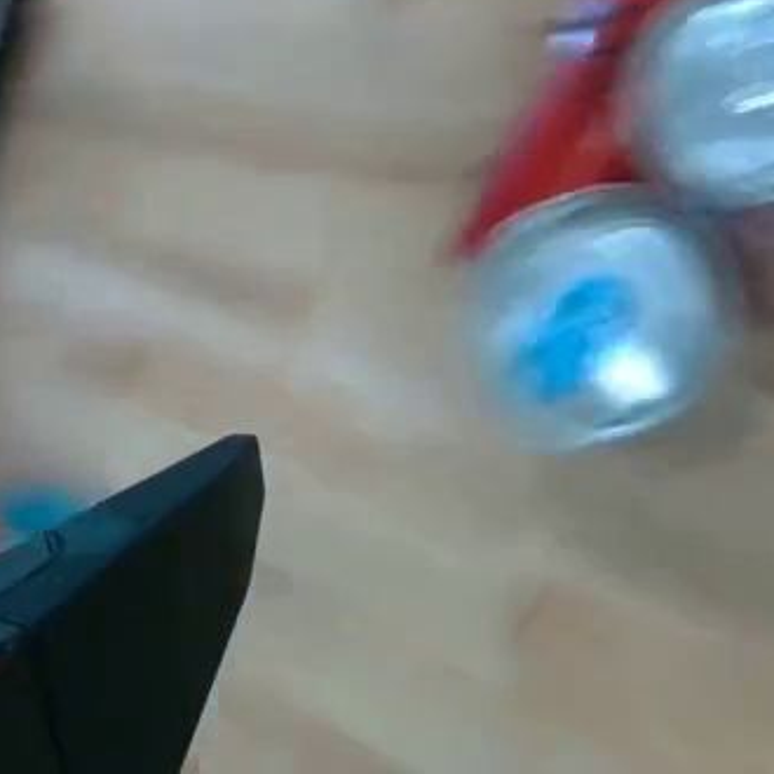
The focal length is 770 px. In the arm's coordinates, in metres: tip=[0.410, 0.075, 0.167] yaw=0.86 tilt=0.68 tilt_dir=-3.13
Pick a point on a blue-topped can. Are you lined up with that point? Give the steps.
Blue-topped can: at (601, 352)
Going straight down, the gripper lands at: (754, 464)
Gap right in the picture ≈ -0.008 m
Gap up in the picture ≈ 0.023 m
Picture right, in the arm's axes = (cos(yaw), sin(yaw)) = (cos(0.86), sin(0.86)) = (0.652, 0.758)
Picture up, in the arm's axes = (-sin(yaw), cos(yaw)) = (-0.758, 0.652)
Move = gap right × picture right + gap up × picture up = -0.008 × (0.652, 0.758) + 0.023 × (-0.758, 0.652) = (-0.023, 0.009) m
Target = tip + move = (0.410, 0.075) + (-0.023, 0.009) = (0.387, 0.084) m
Length of the move = √((-0.023)² + 0.009²) = 0.025 m
Lined up (within 0.02 m)? 0.025 ≥ 0.02, so no
